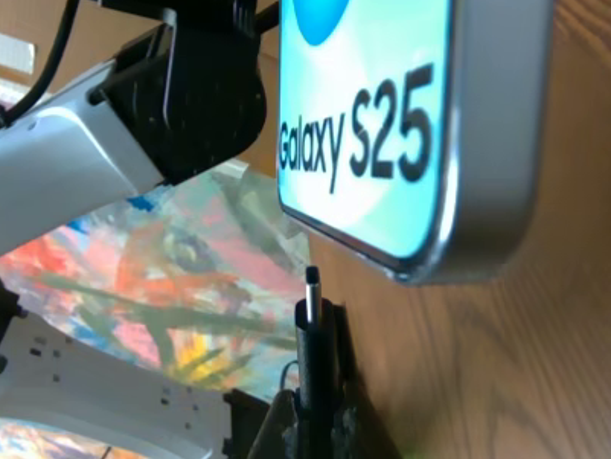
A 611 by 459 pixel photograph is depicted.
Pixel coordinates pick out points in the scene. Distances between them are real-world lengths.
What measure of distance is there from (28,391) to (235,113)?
0.811 feet

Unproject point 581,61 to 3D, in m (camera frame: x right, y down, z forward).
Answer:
(0.213, -0.129, 0.382)

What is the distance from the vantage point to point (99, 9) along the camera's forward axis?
0.72 m

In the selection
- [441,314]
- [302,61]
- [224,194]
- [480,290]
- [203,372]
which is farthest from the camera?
[203,372]

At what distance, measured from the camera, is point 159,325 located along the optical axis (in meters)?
1.19

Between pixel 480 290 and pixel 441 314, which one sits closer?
pixel 480 290

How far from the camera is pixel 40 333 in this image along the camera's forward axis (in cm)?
34.9

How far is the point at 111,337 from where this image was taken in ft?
3.93

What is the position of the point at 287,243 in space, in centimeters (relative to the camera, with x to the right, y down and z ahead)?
(-3.9, 3.0, 106.9)

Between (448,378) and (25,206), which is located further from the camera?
(448,378)

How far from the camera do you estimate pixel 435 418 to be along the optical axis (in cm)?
41.8

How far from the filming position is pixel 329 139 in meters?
0.06

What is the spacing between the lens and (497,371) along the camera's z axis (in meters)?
0.37

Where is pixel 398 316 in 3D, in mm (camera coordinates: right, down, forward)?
(97, 91, 512)

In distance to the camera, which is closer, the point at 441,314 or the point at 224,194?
the point at 441,314

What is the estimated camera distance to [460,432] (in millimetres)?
386

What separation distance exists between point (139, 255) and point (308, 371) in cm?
103.0

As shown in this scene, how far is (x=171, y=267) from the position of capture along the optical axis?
1082 millimetres

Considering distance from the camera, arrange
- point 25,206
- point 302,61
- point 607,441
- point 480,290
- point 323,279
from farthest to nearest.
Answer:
point 323,279, point 480,290, point 607,441, point 25,206, point 302,61

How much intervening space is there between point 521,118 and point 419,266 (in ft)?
0.04

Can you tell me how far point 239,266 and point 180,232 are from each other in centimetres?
15.2

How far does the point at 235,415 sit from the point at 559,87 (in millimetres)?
383

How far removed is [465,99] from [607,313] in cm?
32.8
